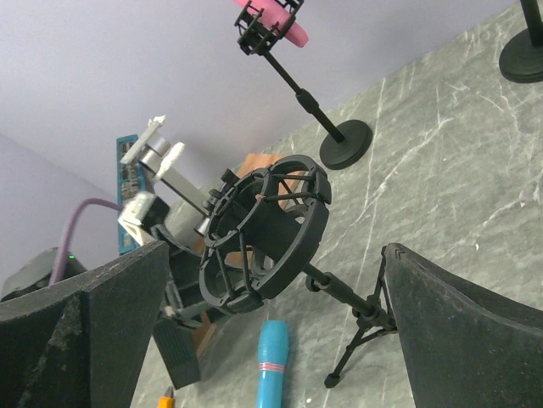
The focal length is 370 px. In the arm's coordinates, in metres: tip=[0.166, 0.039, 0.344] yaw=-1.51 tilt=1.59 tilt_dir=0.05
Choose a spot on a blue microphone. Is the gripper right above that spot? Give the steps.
Blue microphone: at (269, 366)
Where the gripper would land: (510, 405)
Offset right in the image ~ -0.273 m
Offset up in the image ~ 0.078 m
Image right, in the arm's axes = (cos(yaw), sin(yaw)) = (cos(-1.51), sin(-1.51)) = (0.061, -0.998)
Image up, in the arm's axes = (-sin(yaw), cos(yaw)) = (0.998, 0.061)
Move = offset right * image right + offset up * image up = -0.273 * (0.061, -0.998) + 0.078 * (0.998, 0.061) = (0.061, 0.277) m
Target = tip + move = (0.166, 0.039) + (0.061, 0.277) = (0.227, 0.316) m
Distance to move = sqrt(0.061**2 + 0.277**2) = 0.284 m
Lined up (within 0.02 m)? 0.284 >= 0.02, so no
